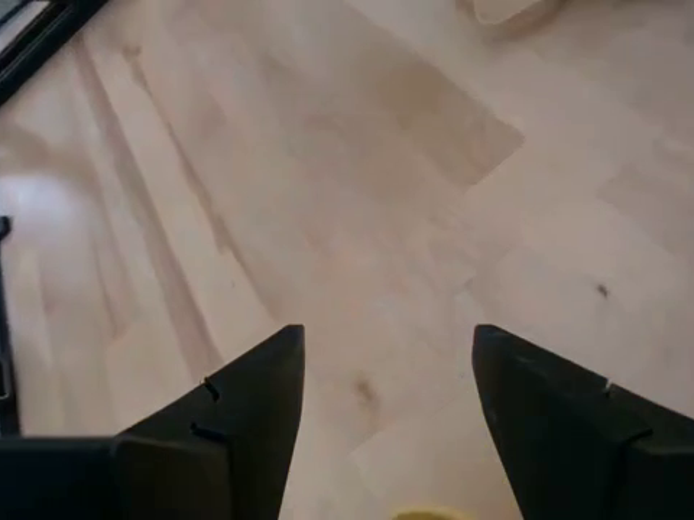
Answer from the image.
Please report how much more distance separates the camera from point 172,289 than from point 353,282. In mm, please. Relative to the camera, point 172,289 is deeper than point 353,282 by 63 mm.
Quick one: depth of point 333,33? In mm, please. Point 333,33 sits 379 mm from the camera.
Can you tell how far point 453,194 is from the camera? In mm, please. Measured from the camera, point 453,194 is 279 mm away.
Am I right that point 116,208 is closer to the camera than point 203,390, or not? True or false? False
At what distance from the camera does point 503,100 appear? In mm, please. From the lens, point 503,100 is about 287 mm away.
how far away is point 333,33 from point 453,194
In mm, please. In the real scene, point 453,194 and point 333,33 are separated by 191 mm, point to point.
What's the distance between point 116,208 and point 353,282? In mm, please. The 3D distance between point 116,208 and point 353,282 comes to 256 mm.
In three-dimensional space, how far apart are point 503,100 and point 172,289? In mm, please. Measured in 3D, the distance from point 503,100 to point 172,289 is 264 mm.
